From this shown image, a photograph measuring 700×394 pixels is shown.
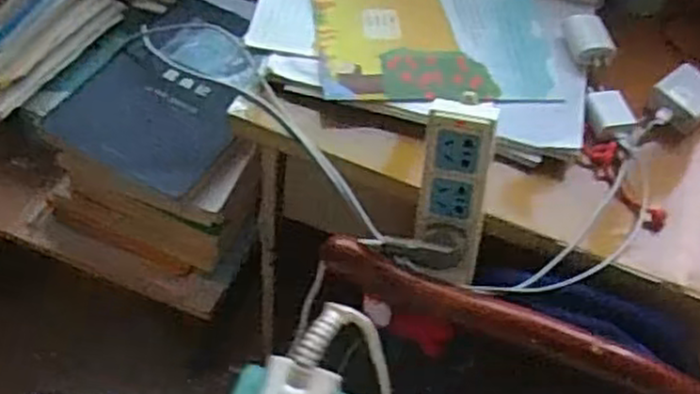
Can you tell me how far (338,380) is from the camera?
0.441 meters

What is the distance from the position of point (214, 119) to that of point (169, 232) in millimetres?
123

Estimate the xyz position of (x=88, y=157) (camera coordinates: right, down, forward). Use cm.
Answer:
(-24.9, -3.7, 73.4)

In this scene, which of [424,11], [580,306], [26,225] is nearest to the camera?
[580,306]

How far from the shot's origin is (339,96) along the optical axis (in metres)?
0.651

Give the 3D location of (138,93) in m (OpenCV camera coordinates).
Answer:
(-0.209, -0.103, 0.762)

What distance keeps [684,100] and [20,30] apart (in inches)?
25.20

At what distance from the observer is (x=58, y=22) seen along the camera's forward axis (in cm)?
78.5

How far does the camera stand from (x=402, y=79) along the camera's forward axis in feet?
2.185

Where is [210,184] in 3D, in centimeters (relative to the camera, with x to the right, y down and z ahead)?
(-13.3, -1.1, 72.3)

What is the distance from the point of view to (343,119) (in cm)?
66.1

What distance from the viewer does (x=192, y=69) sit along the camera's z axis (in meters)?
0.773

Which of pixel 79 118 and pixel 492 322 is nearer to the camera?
pixel 492 322

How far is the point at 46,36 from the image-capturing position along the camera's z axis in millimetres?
777

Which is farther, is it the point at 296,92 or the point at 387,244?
the point at 296,92

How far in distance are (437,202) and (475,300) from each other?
84 mm

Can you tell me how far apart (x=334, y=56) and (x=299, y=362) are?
319mm

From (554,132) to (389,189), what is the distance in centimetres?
15.9

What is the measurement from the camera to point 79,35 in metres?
0.821

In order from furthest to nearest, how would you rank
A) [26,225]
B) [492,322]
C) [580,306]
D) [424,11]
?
[26,225], [424,11], [580,306], [492,322]

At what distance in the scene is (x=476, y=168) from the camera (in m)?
0.573

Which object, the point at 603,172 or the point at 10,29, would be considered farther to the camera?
the point at 10,29

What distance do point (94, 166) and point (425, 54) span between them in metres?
0.337
